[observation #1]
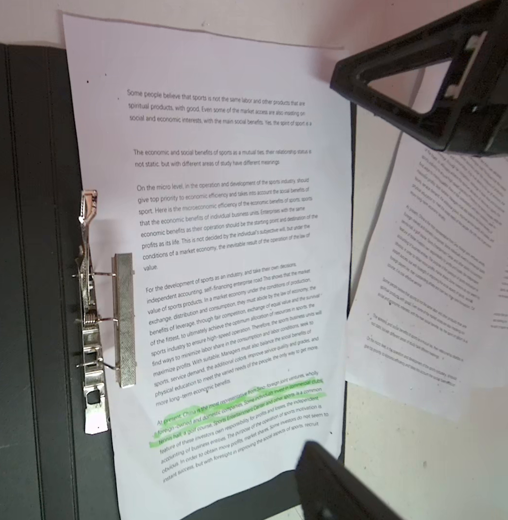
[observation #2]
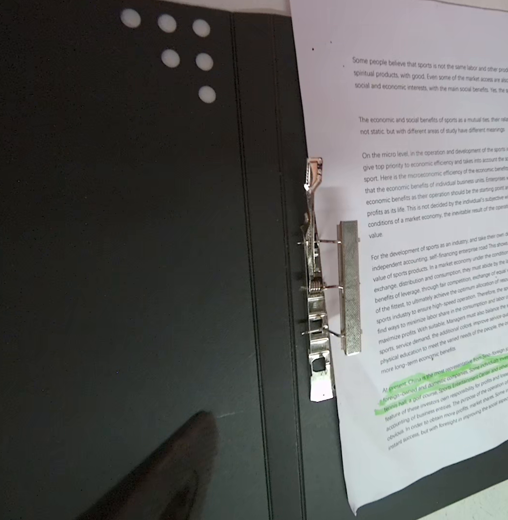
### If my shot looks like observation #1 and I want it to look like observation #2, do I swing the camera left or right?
left

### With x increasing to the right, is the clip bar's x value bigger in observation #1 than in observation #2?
no

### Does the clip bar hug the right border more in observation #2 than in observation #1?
yes

